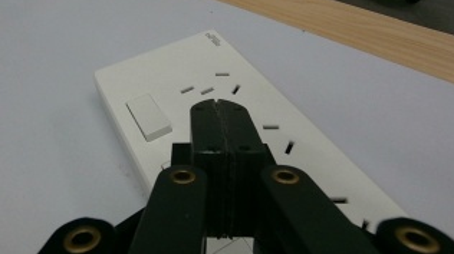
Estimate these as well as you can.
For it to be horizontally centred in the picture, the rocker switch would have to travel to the right.
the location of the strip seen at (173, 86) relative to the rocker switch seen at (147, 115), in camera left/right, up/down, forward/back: 0.5 inches right, 0.6 inches up and 0.6 inches forward
